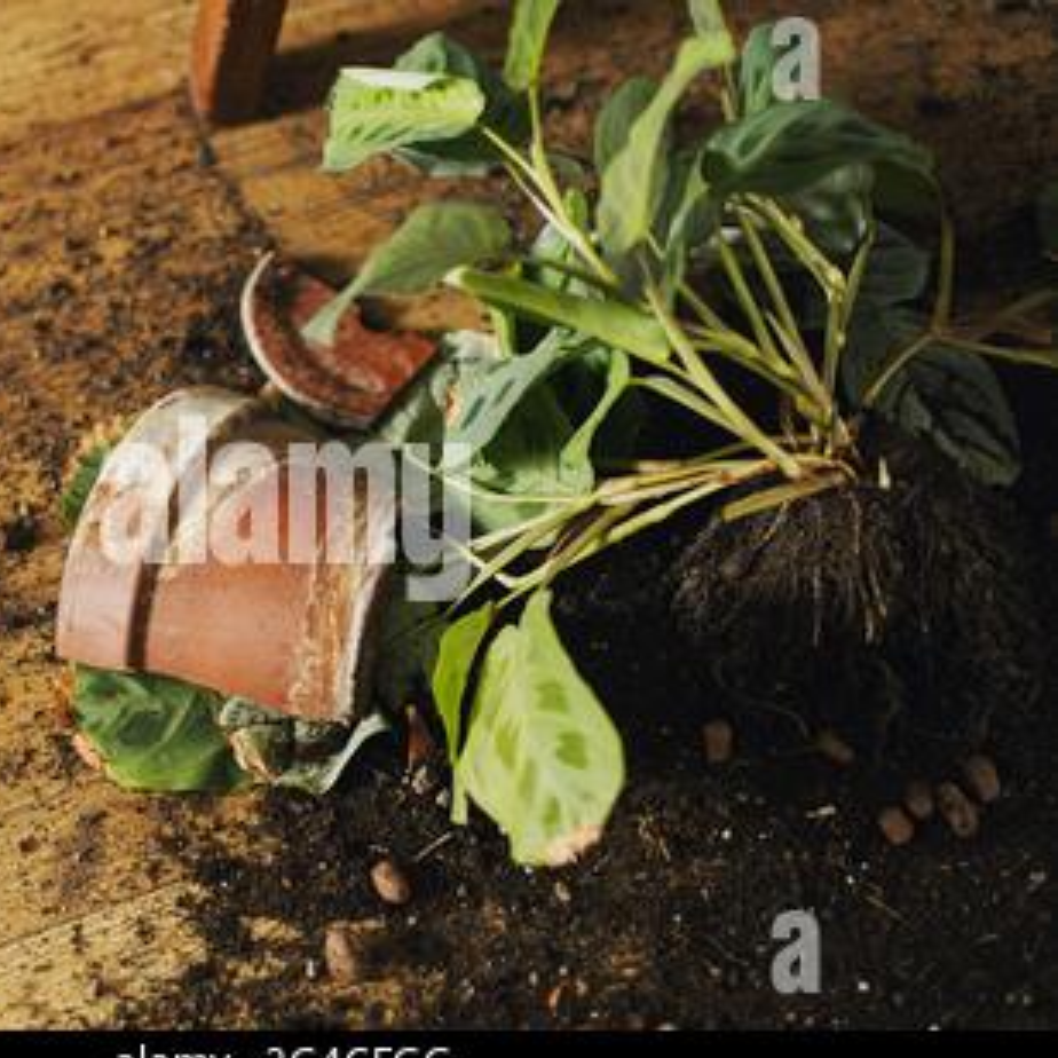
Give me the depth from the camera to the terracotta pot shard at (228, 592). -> The terracotta pot shard at (228, 592) sits 973 mm from the camera.
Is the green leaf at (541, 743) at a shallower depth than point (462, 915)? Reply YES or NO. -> YES
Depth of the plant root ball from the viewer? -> The camera is separated from the plant root ball by 961 mm.
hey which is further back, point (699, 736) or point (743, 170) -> Between point (699, 736) and point (743, 170), the one lying at greater depth is point (699, 736).
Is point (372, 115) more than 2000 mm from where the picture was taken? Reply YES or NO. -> NO
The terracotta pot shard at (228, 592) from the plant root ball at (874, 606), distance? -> The 3D distance between the terracotta pot shard at (228, 592) and the plant root ball at (874, 606) comes to 240 mm.
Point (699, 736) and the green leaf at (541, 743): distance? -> The vector from point (699, 736) to the green leaf at (541, 743) has a length of 163 mm.
